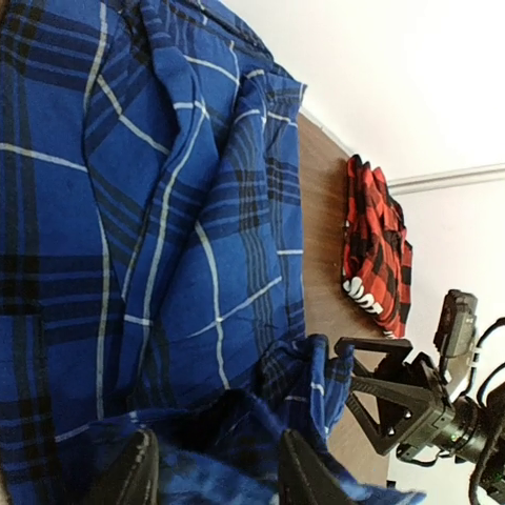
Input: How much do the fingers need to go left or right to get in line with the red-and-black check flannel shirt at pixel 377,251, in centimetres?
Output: That's 19.8 centimetres to the right.
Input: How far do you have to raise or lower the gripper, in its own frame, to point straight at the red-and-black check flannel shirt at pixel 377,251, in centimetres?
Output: Shift 6.9 centimetres down.
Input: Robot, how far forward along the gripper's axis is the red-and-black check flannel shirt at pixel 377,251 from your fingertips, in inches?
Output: Looks like 12.5 inches.
